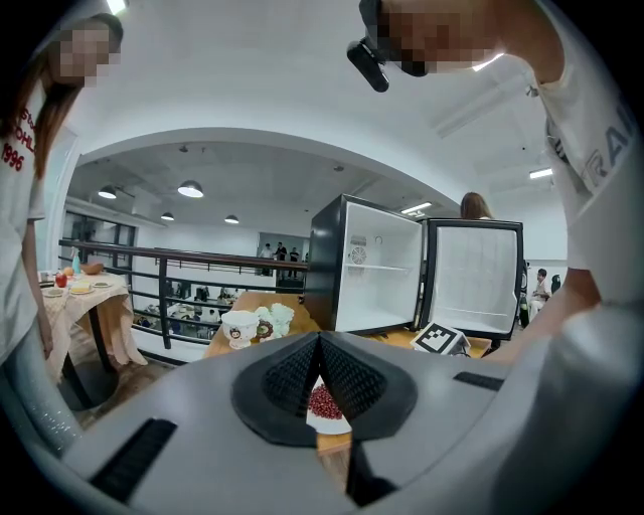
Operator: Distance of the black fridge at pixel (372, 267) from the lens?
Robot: around 54 centimeters
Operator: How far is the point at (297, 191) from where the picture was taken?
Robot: around 403 centimeters
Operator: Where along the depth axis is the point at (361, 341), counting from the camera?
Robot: around 9 centimeters
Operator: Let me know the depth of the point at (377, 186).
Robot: around 351 centimeters
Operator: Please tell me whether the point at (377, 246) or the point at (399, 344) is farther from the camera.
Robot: the point at (377, 246)
